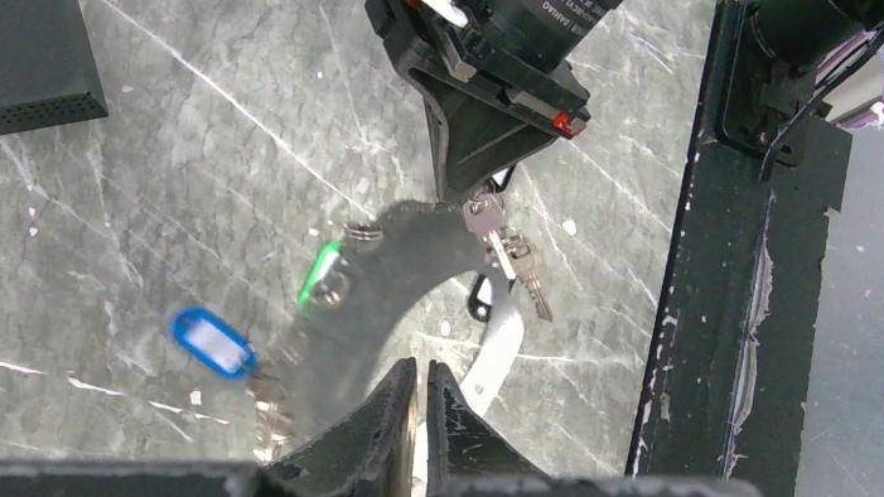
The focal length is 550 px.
To get the blue tag located at (212, 342) sliding away from the keys located at (515, 249), which side of it do I hit, right or left, camera view?
A) right
B) left
A)

Which side of the photo is the blue tag located at (212, 342) not on, right or left?
A) right
B) left
A)

A curtain is raised over the photo from its bottom edge. Which of the keys located at (515, 249) or the blue tag located at (212, 342) gets covered first?
A) the blue tag
B) the keys
A)

